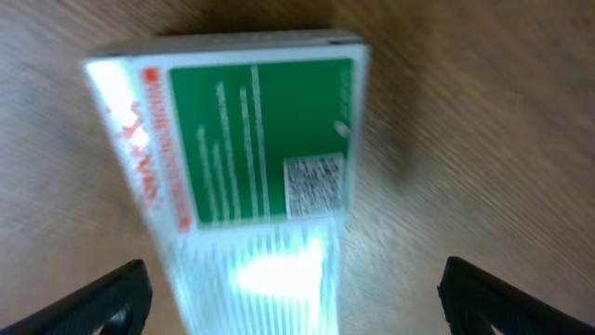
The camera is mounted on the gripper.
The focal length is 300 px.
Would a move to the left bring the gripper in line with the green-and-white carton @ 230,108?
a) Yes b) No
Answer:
a
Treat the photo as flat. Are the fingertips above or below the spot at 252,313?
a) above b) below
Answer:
a
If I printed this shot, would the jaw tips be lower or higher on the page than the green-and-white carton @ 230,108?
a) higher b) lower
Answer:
b
